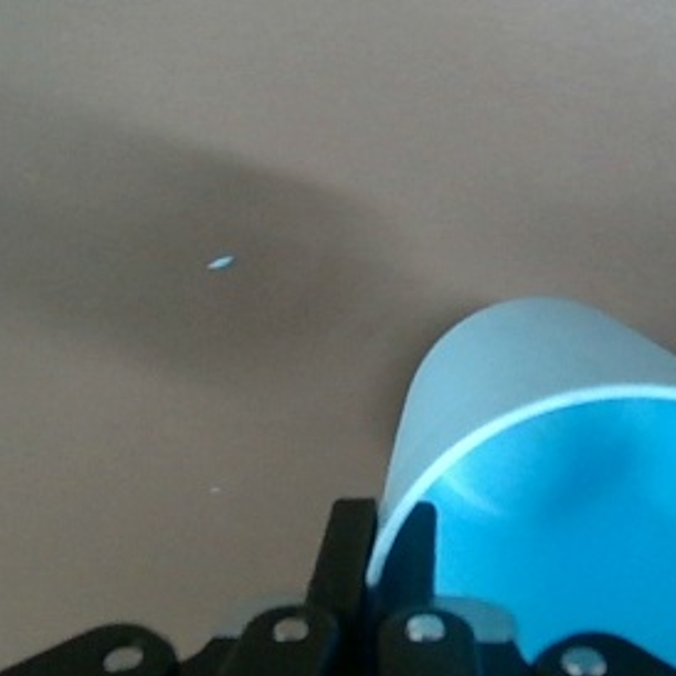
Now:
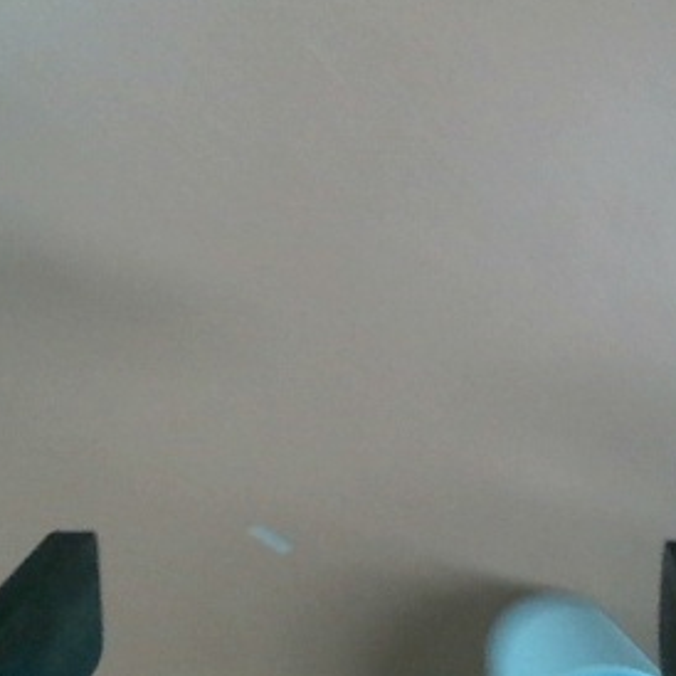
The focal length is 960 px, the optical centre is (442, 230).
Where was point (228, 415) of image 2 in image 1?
[147, 113]
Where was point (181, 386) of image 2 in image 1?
[85, 77]
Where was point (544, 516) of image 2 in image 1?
[545, 229]
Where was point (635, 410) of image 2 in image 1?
[656, 95]
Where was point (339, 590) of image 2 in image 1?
[301, 323]
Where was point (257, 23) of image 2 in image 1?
out of view
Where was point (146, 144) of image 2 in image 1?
out of view
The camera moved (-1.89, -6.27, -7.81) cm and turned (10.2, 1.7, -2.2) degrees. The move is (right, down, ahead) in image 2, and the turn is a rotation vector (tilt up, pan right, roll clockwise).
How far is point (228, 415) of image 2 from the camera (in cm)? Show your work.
Same point in image 1: (147, 113)
Lens distortion: small
With the camera's turn undone = (147, 113) rotated by (-10.2, -1.7, 2.2) degrees = (119, 272)
Parallax in y = 272 − 415 = -143 px
Pixels from centre = 272 − 230 = 42 px
Depth = (focal length × move down − pixels from centre × move ahead) / parallax = (960 × (-6.27) − 42 × (-7.81)) / (-143) = (-6019.2 − (-328.02)) / (-143) = -5691.18 / (-143) = 39.8 cm
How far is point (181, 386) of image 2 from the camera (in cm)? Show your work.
Same point in image 1: (85, 77)
Lens distortion: small
With the camera's turn undone = (85, 77) rotated by (-10.2, -1.7, 2.2) degrees = (60, 234)
Parallax in y = 234 − 386 = -152 px
Pixels from centre = 234 − 230 = 4 px
Depth = (focal length × move down − pixels from centre × move ahead) / parallax = (960 × (-6.27) − 4 × (-7.81)) / (-152) = (-6019.2 − (-31.24)) / (-152) = -5987.96 / (-152) = 39.4 cm
